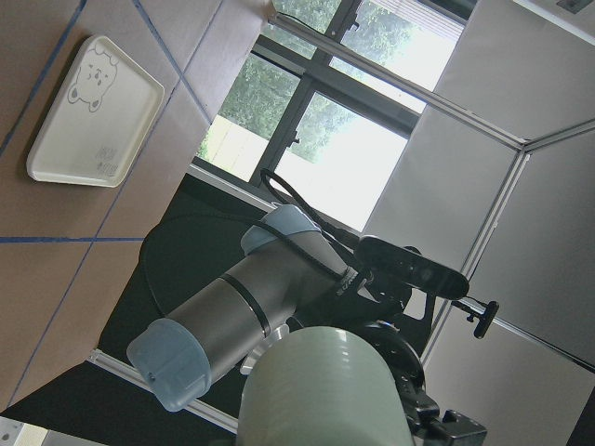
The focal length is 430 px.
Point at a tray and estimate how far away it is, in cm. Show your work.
Pixel: (104, 109)
Edge pixels: (67, 182), (130, 57)
Apparent size = √((130 − 67)² + (182 − 57)²) = 140 px
Physical size ≈ 22.5 cm
Depth = focal length × physical size ÷ apparent size = 430 × 22.5 ÷ 140 = 69.1 cm
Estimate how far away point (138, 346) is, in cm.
37.2
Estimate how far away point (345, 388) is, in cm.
14.9
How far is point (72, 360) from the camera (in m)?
1.175
